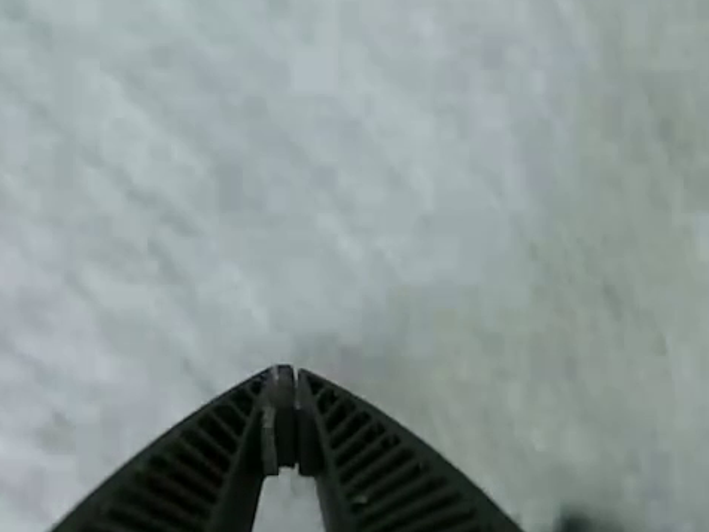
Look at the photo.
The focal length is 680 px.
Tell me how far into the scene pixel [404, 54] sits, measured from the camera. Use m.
0.151
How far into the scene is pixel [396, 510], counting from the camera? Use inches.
3.6
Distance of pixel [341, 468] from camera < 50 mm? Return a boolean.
false
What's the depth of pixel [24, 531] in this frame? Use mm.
135
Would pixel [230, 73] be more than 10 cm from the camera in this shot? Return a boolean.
true
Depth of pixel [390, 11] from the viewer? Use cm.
15.0
